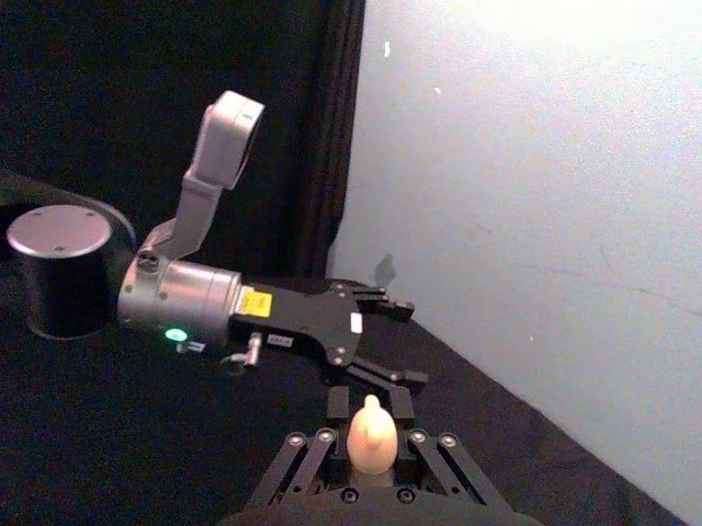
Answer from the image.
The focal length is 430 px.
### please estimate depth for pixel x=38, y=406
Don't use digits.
Thirty-seven centimetres

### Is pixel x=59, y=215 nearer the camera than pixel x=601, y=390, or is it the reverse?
Pixel x=59, y=215

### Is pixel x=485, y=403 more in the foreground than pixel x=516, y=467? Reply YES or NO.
NO

